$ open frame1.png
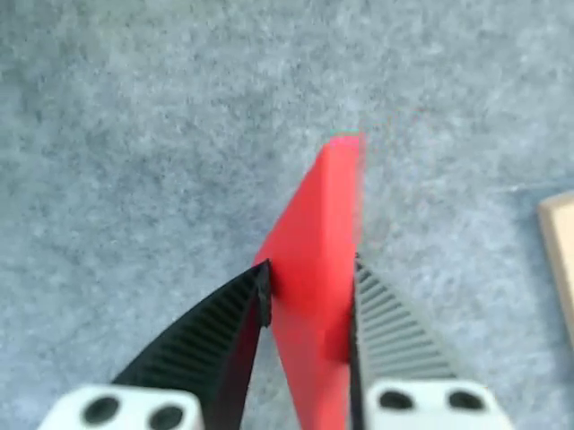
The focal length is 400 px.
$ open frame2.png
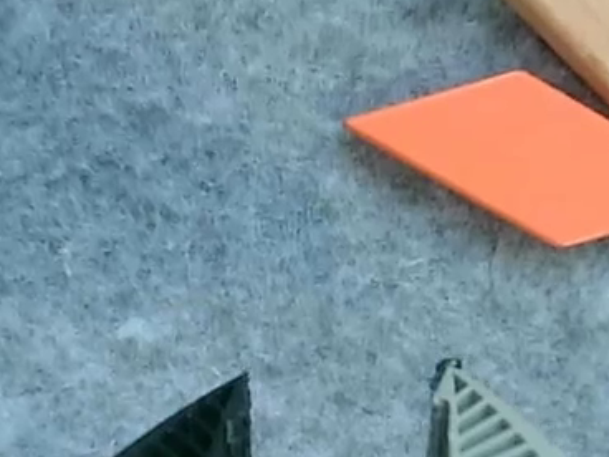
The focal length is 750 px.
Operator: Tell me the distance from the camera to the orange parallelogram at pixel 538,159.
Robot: 14.3 centimetres.
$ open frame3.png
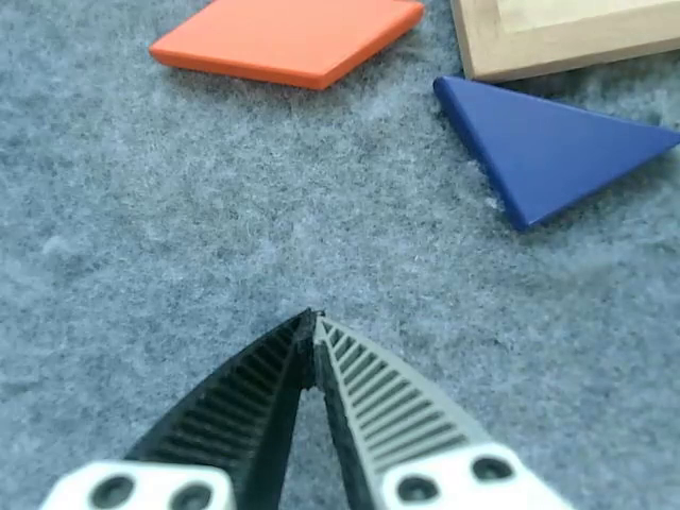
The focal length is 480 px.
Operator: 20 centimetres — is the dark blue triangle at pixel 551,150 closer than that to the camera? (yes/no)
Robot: Yes.
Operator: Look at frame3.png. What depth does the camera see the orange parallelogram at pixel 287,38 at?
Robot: 12.6 centimetres.
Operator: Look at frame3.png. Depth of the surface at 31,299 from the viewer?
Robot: 13.7 centimetres.
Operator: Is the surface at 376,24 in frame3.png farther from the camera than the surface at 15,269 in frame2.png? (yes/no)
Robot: No.
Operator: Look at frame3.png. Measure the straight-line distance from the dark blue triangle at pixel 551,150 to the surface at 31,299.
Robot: 14.7 centimetres.
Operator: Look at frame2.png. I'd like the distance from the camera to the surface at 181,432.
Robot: 11.1 centimetres.
